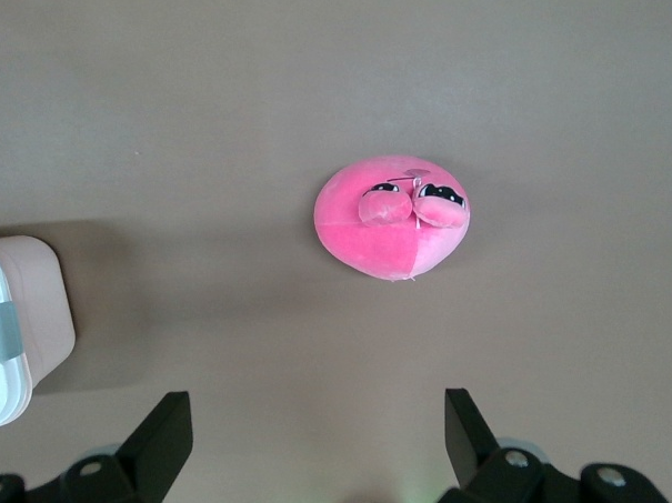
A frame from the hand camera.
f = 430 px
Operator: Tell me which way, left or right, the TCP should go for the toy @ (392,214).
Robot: Hmm, right.
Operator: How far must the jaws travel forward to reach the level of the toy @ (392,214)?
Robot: 24.7 cm.
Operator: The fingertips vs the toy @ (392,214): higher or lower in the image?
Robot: In the image, the fingertips appear lower than the toy @ (392,214).
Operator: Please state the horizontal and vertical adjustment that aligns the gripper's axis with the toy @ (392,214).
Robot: Shift 5.6 cm to the right and 5.4 cm up.
